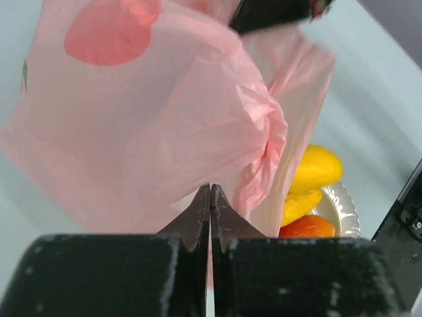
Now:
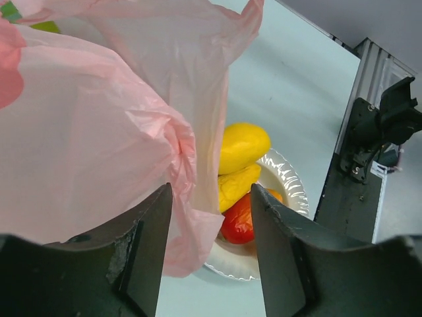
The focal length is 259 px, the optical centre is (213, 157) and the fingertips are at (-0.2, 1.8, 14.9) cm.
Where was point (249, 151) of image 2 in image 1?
[320, 177]
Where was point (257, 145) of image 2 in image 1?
[330, 173]
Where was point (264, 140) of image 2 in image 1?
[337, 169]
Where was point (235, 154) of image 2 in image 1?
[306, 176]
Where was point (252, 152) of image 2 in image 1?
[322, 179]
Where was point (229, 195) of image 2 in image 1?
[288, 214]
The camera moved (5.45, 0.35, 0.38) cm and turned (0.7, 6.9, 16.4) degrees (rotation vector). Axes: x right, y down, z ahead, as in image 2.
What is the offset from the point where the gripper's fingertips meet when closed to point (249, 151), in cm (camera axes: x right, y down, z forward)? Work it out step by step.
Same point in image 1: (320, 177)
Lens distortion: small
Without the rotation = (320, 177) rotated by (-0.7, -6.9, -16.4) degrees = (287, 154)
Disparity in x = 287 - 249 = 38 px
Pixels from centre = 287 - 213 = 74 px
Depth = (focal length × move right - pixels from centre × move ahead) / disparity = (259 × 5.45 - 74 × 0.38) / 38 = (1411.55 - 28.12) / 38 = 1383.43 / 38 = 36.4 cm
Right of the camera = (x - centre x) × depth / focal length = (249 - 213) × 36.4 / 259 = 5.1 cm
Down from the camera = (y - centre y) × depth / focal length = (151 - 157) × 36.4 / 259 = -0.8 cm
Offset = (right, down, depth) - fingertips = (5.1, -0.8, 36.4) - (-0.2, 1.8, 14.9) = (5.3, -2.6, 21.5) cm
Between the fingers? no
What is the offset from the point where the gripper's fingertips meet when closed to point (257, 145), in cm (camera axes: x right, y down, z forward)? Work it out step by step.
Same point in image 1: (330, 173)
Lens distortion: small
Without the rotation = (330, 173) rotated by (-0.7, -6.9, -16.4) degrees = (295, 147)
Disparity in x = 295 - 257 = 38 px
Pixels from centre = 295 - 213 = 82 px
Depth = (focal length × move right - pixels from centre × move ahead) / disparity = (259 × 5.45 - 82 × 0.38) / 38 = (1411.55 - 31.16) / 38 = 1380.39 / 38 = 36.3 cm
Right of the camera = (x - centre x) × depth / focal length = (257 - 213) × 36.3 / 259 = 6.2 cm
Down from the camera = (y - centre y) × depth / focal length = (145 - 157) × 36.3 / 259 = -1.7 cm
Offset = (right, down, depth) - fingertips = (6.2, -1.7, 36.3) - (-0.2, 1.8, 14.9) = (6.4, -3.5, 21.4) cm
Between the fingers? no
